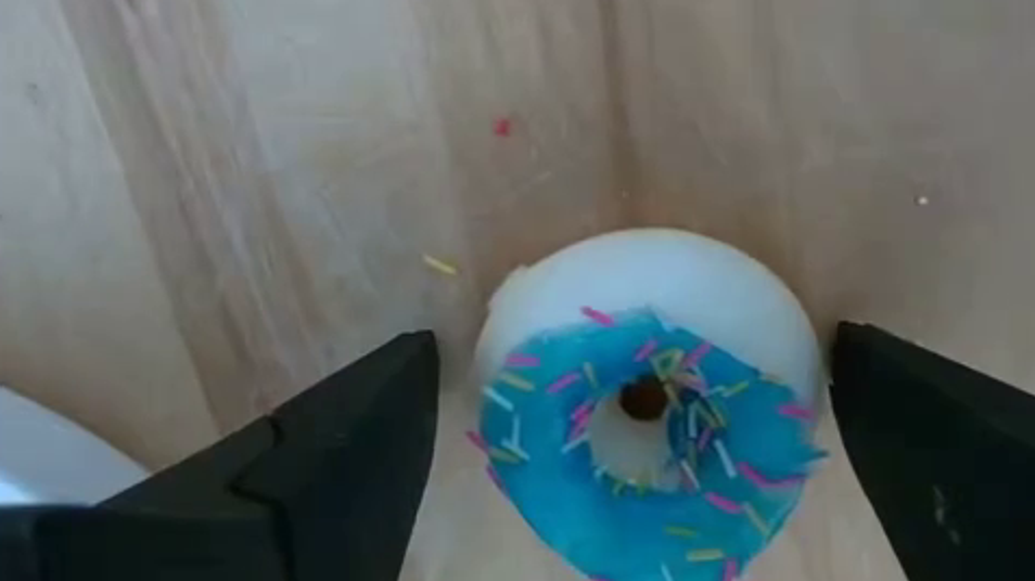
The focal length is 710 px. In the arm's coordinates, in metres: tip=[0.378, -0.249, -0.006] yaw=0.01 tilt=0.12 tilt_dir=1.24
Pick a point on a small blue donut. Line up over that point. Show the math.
Small blue donut: at (647, 421)
Spot straight below the gripper: (628, 343)
Offset right in the picture ≈ 0.002 m
Offset up in the picture ≈ -0.007 m
Picture right, in the arm's axes = (cos(yaw), sin(yaw)) = (cos(0.01), sin(0.01)) = (1.000, 0.010)
Picture up, in the arm's axes = (-sin(yaw), cos(yaw)) = (-0.010, 1.000)
Move = offset right × picture right + offset up × picture up = 0.002 × (1.000, 0.010) + (-0.007) × (-0.010, 1.000) = (0.002, -0.007) m
Target = tip + move = (0.378, -0.249) + (0.002, -0.007) = (0.380, -0.256) m
Distance to move = √(0.002² + (-0.007)²) = 0.007 m
Lined up before moving (within 0.02 m)? 0.007 < 0.02, so yes
